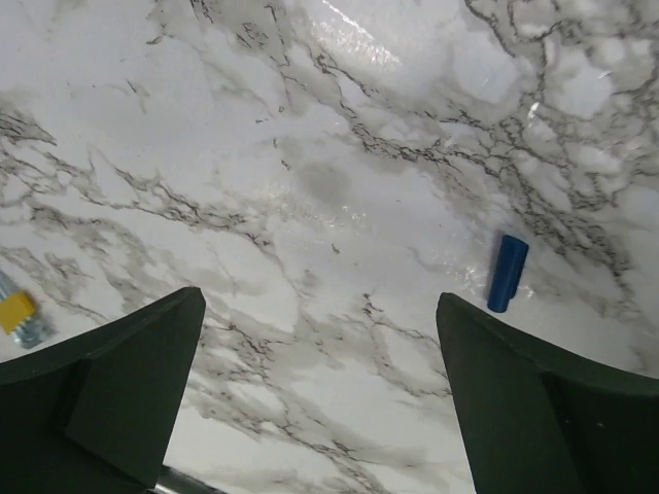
I want to know how far pixel (103, 57) is from the camera. A rough figure will do. Close to 214mm.
Need depth of pixel (169, 381) from the camera. A rough figure will do. It's 121mm away.
How far is pixel (411, 422) from pixel (169, 381)? A rough figure will do. Around 190mm, point to point.
If you measured straight from pixel (103, 57) to pixel (430, 377) with a ruler, what would you get? A rough figure will do. Straight line: 261mm.
Please report the distance between the lens and pixel (411, 422). A rough figure will do. Somewhere near 265mm.
Along the viewing direction, how far away is pixel (430, 377)? A rough figure will do. Pixel (430, 377) sits about 249mm away.
